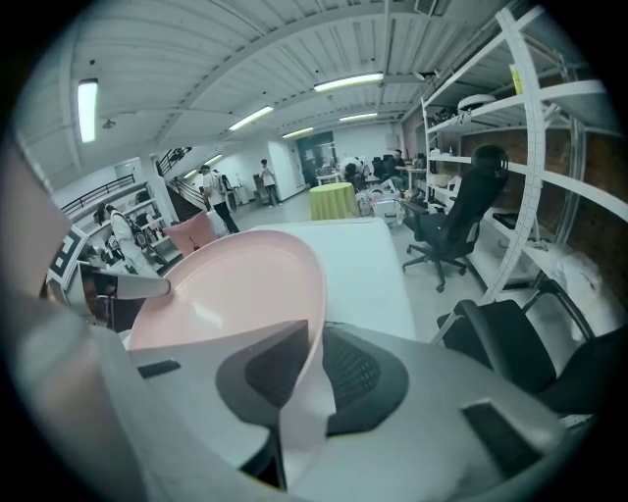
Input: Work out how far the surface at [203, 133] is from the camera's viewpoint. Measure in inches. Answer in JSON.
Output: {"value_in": 117.3}
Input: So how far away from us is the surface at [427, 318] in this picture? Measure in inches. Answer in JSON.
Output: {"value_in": 34.6}
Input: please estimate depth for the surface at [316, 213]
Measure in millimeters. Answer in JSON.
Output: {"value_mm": 2011}
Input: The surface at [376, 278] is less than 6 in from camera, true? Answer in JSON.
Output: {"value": false}
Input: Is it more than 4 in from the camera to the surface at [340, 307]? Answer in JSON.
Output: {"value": true}
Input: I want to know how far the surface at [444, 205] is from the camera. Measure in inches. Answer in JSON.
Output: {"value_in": 96.2}
